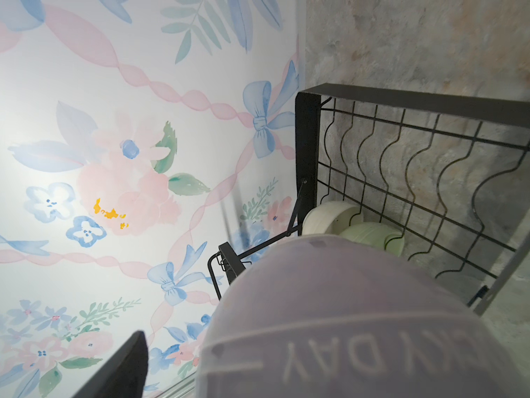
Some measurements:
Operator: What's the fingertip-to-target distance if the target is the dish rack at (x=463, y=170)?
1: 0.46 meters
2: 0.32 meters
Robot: 2: 0.32 meters
